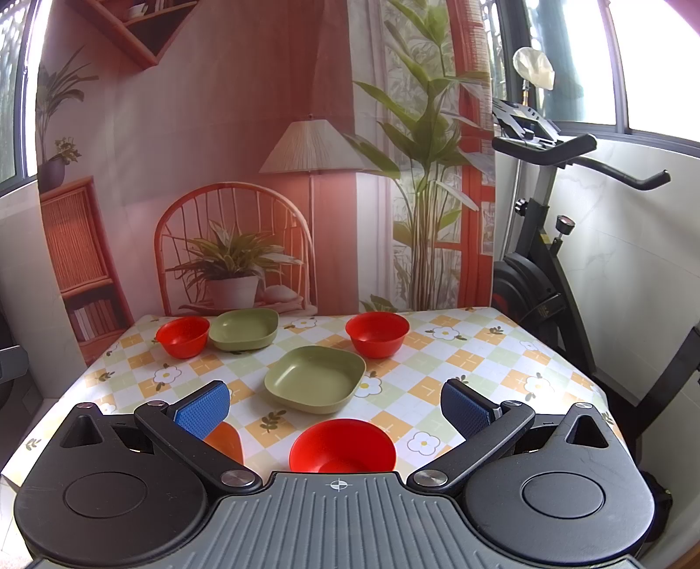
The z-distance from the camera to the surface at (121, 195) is 665 mm.
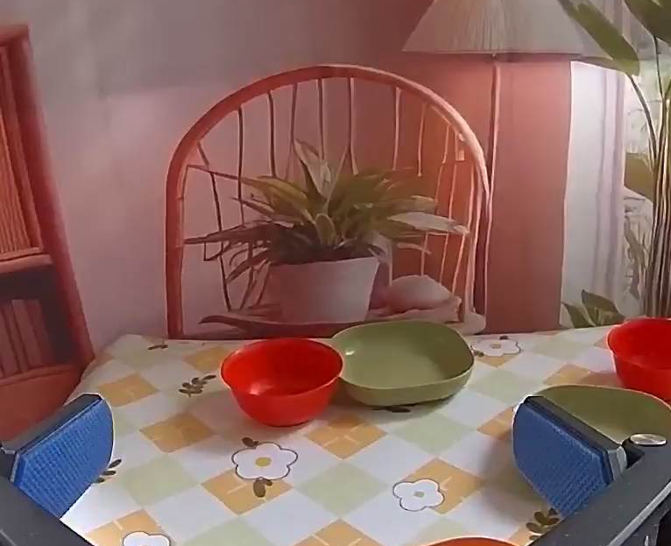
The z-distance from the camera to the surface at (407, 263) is 884 mm.
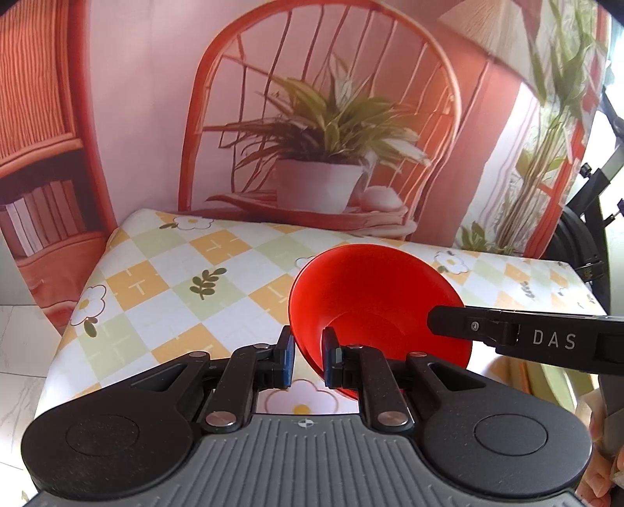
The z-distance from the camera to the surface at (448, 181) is 496 mm.
